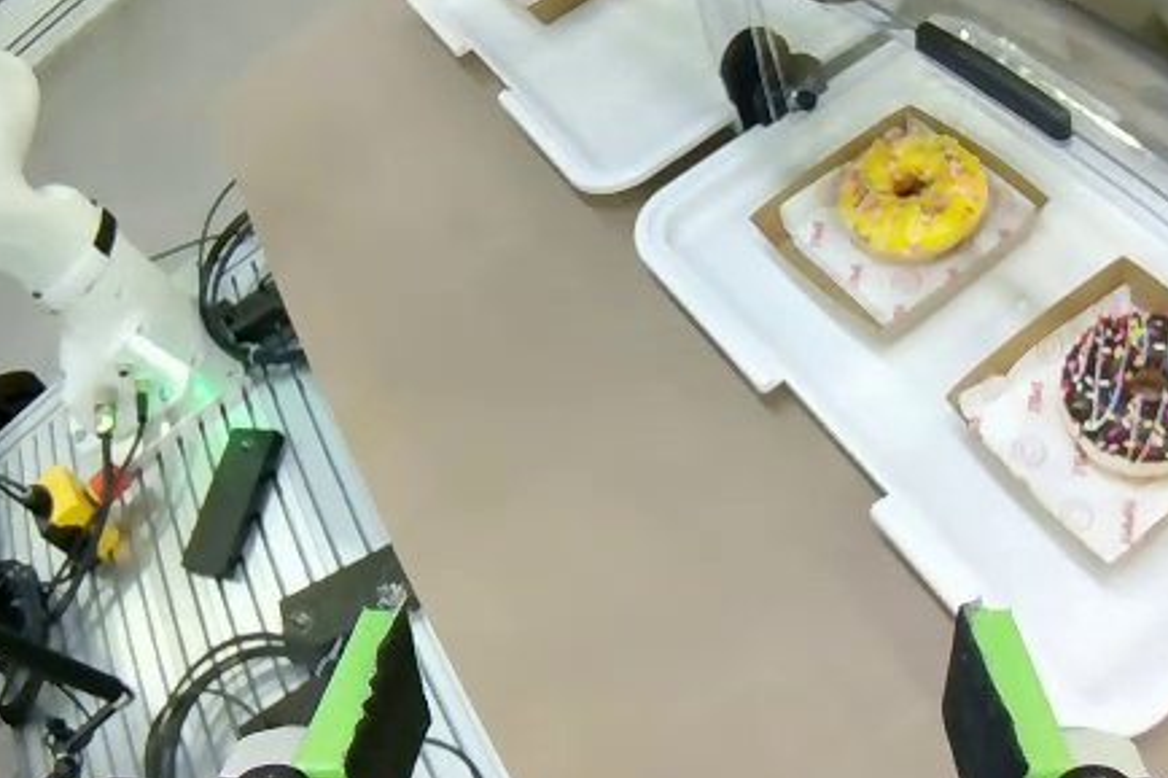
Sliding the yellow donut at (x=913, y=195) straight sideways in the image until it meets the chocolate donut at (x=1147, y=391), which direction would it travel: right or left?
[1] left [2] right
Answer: 2
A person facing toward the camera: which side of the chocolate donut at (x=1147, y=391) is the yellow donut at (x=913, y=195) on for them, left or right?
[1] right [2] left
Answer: 1
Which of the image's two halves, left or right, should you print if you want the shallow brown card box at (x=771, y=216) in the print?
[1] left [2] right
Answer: 2
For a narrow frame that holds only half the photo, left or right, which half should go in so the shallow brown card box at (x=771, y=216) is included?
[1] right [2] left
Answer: 1
